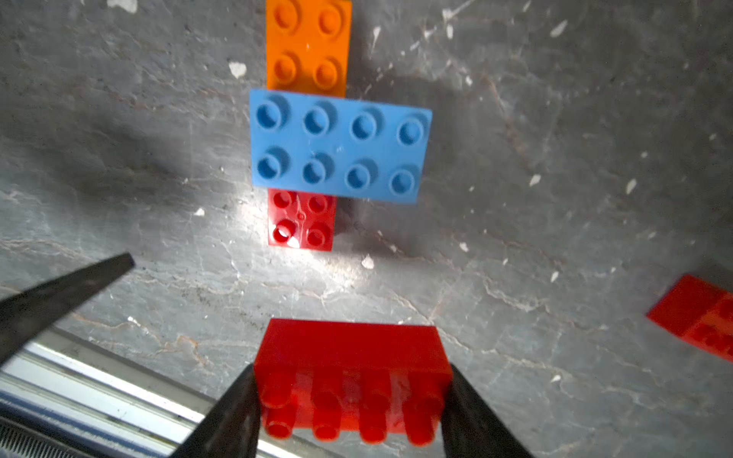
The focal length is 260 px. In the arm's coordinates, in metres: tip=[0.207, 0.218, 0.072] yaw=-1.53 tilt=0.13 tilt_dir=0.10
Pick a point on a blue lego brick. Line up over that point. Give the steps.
Blue lego brick: at (332, 147)
Spot straight below the gripper: (355, 376)
Offset right in the image: about -0.009 m
Offset up in the image: about 0.075 m
Image right, in the arm's axes = (cos(yaw), sin(yaw)) = (cos(-1.53), sin(-1.53)) = (0.041, -0.999)
Image up, in the arm's axes = (-sin(yaw), cos(yaw)) = (0.999, 0.041)
Move = offset right * image right + offset up * image up = -0.009 * (0.041, -0.999) + 0.075 * (0.999, 0.041) = (0.075, 0.012) m
New position = tip + move = (0.207, 0.218) + (0.075, 0.012) = (0.282, 0.230) m
Length of the move = sqrt(0.075^2 + 0.012^2) = 0.076 m
Lined up already (within 0.02 m)? 0.076 >= 0.02, so no
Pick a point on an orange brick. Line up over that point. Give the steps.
Orange brick: at (309, 27)
Spot straight below the gripper: (355, 376)
Offset right in the image: about -0.018 m
Offset up in the image: about 0.115 m
Image right, in the arm's axes = (cos(yaw), sin(yaw)) = (cos(-1.53), sin(-1.53)) = (0.041, -0.999)
Image up, in the arm's axes = (-sin(yaw), cos(yaw)) = (0.999, 0.041)
Move = offset right * image right + offset up * image up = -0.018 * (0.041, -0.999) + 0.115 * (0.999, 0.041) = (0.114, 0.023) m
New position = tip + move = (0.207, 0.218) + (0.114, 0.023) = (0.321, 0.241) m
Length of the move = sqrt(0.114^2 + 0.023^2) = 0.116 m
Lined up already (within 0.02 m)? 0.116 >= 0.02, so no
